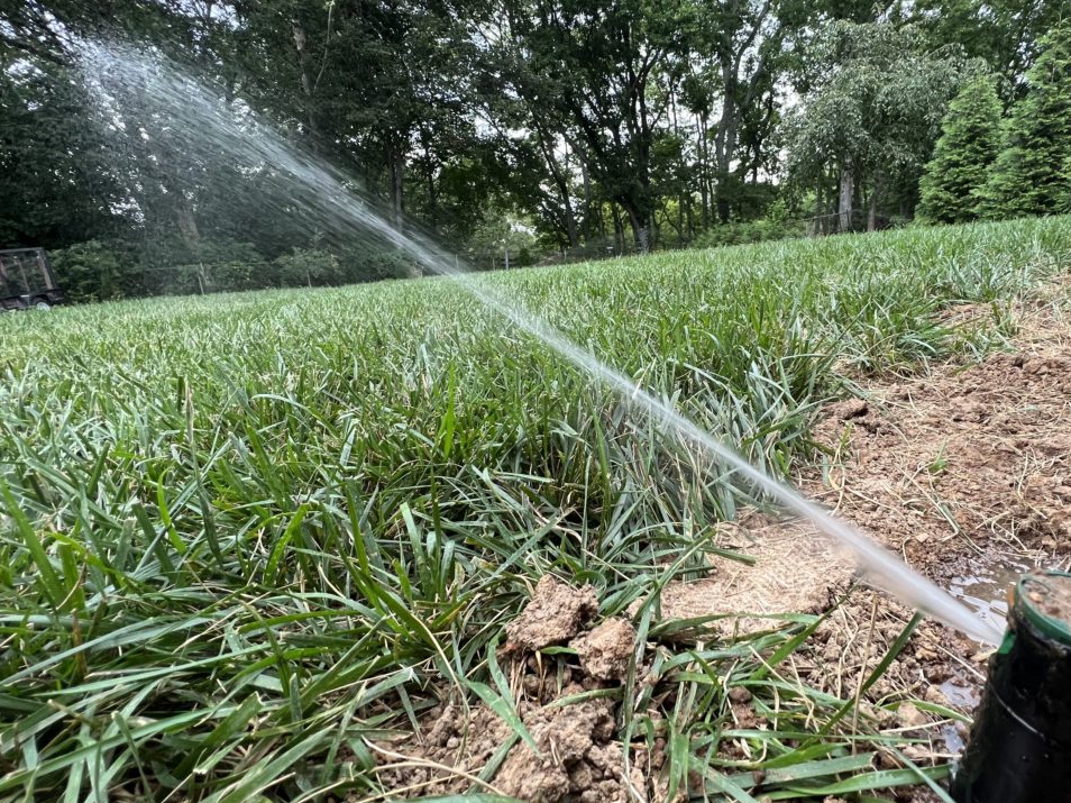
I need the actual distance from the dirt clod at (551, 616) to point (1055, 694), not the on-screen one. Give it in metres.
About 0.204 m.
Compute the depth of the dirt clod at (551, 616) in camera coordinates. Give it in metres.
Around 0.281 m.
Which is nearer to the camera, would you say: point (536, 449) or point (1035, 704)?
It looks like point (1035, 704) is nearer.
